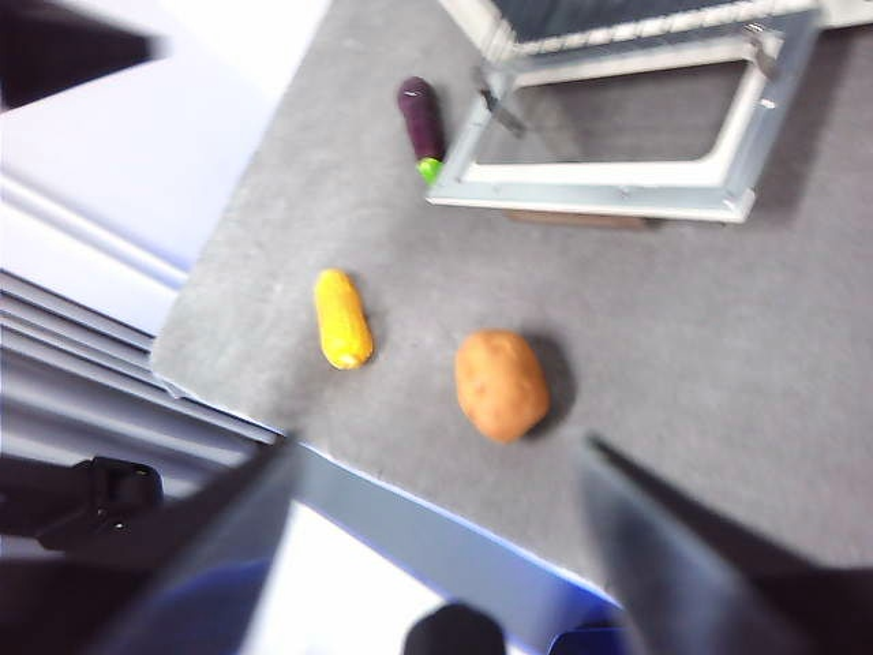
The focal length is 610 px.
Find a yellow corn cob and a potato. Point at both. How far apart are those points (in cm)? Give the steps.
Yellow corn cob: at (347, 341), depth ≈ 58.2 cm
Potato: at (498, 374), depth ≈ 42.7 cm
Offset in the image plane ≈ 13.2 cm
Depth offset = 58.2 − 42.7 = 15.5 cm
Total distance = √(offset in the image plane² + depth offset²) = √(13.2² + 15.5²) = 20.4 cm
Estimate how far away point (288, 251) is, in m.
0.786
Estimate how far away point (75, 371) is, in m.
1.475
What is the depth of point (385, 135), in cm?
76.0
